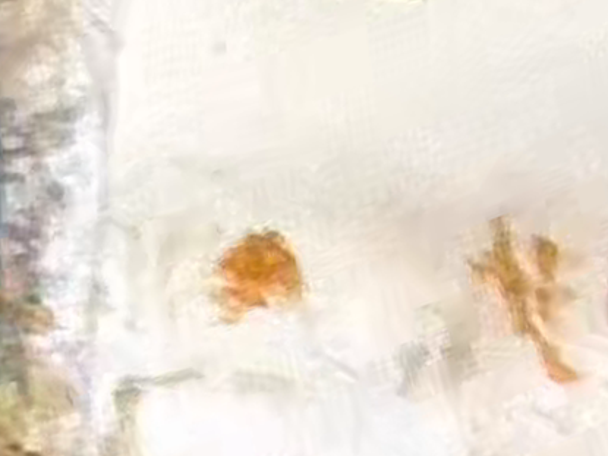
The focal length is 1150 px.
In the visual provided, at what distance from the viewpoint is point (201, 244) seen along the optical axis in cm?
171.0

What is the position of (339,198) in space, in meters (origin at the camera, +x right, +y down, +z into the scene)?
(0.053, -0.044, 1.729)

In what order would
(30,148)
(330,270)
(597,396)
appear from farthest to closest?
(597,396), (330,270), (30,148)

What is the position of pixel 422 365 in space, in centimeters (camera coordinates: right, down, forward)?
(18.6, 21.5, 183.0)

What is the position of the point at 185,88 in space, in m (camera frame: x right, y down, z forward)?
(-0.175, -0.205, 1.681)

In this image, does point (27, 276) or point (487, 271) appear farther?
point (487, 271)

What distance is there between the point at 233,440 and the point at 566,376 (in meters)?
0.559

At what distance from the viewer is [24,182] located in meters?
1.603

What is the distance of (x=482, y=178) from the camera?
1.794m

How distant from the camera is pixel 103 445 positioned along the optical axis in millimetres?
1764

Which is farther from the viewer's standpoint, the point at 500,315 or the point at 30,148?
the point at 500,315

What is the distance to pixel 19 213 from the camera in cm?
161.6

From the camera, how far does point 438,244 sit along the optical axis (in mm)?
1796

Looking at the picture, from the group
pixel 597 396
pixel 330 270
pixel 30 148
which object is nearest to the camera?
pixel 30 148

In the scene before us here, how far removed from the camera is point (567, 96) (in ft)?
5.635

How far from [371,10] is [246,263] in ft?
1.383

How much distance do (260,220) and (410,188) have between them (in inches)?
9.23

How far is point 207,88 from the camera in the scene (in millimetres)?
1695

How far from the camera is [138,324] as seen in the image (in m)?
1.713

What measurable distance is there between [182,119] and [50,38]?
0.244 meters

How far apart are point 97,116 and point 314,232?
0.373 meters

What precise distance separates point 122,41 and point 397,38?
396 millimetres

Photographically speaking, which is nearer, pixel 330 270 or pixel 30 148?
pixel 30 148
